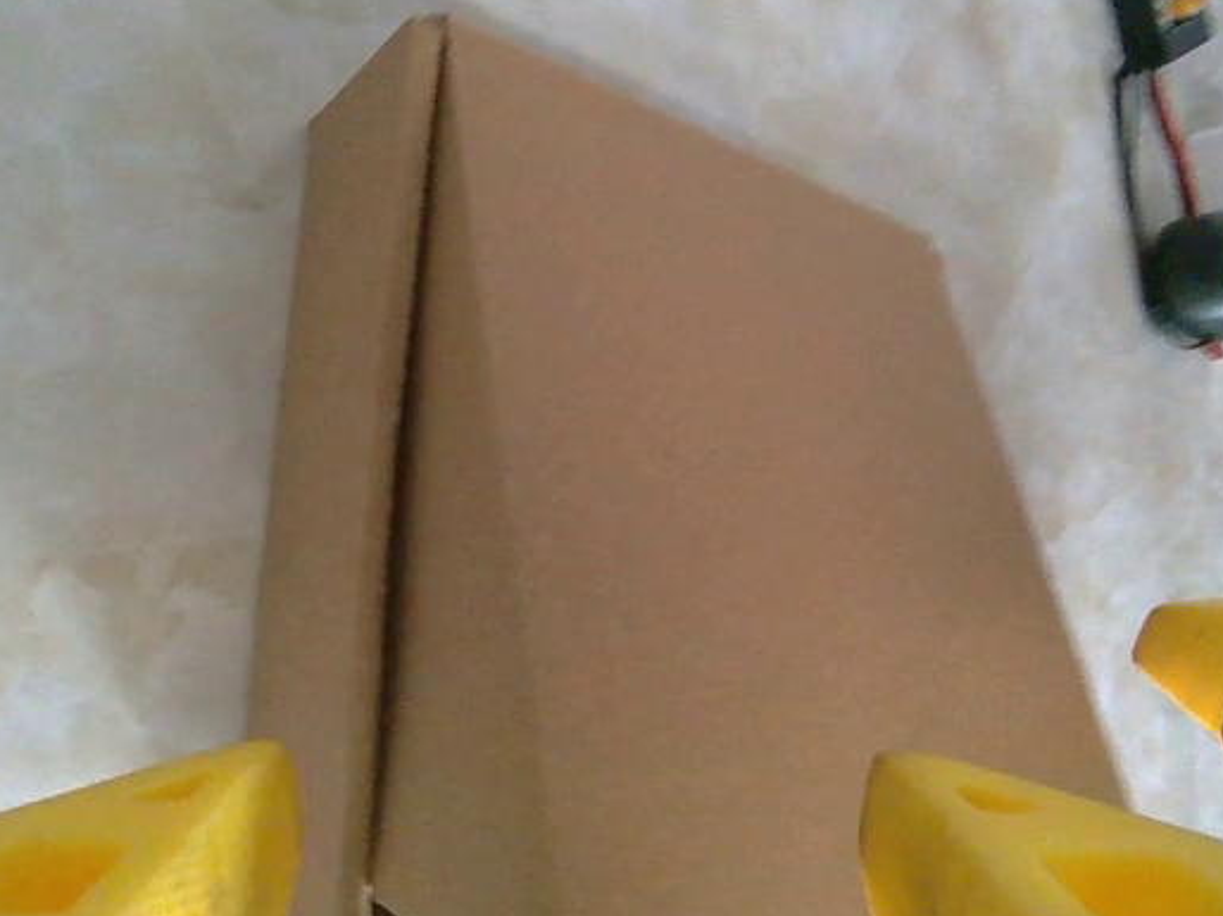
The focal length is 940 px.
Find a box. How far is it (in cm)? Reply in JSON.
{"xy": [662, 541], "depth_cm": 14.5}
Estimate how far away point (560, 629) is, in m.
0.128
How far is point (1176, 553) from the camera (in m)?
0.449
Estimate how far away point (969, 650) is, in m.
0.186
